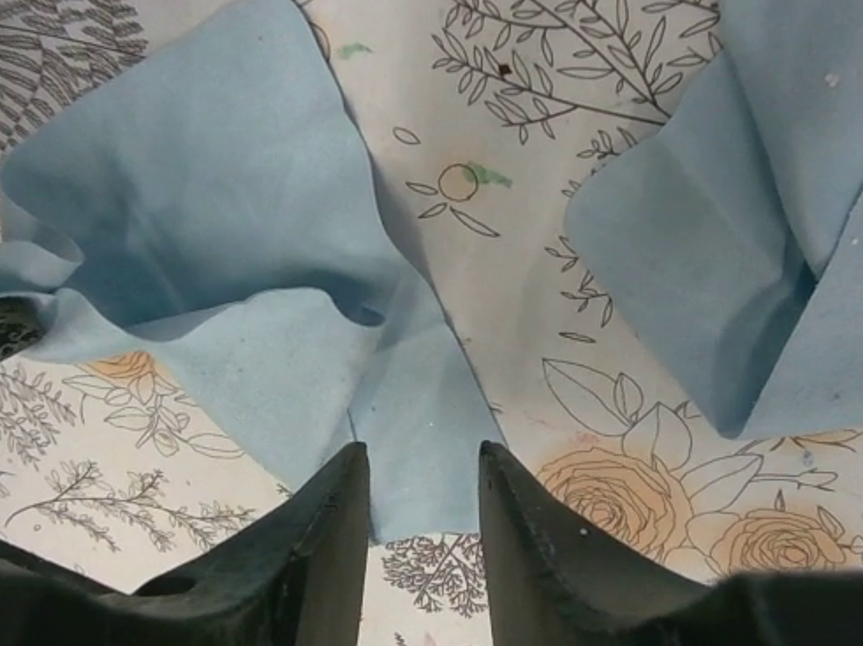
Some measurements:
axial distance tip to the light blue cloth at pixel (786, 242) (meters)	0.018
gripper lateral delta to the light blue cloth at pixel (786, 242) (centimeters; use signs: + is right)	6.8
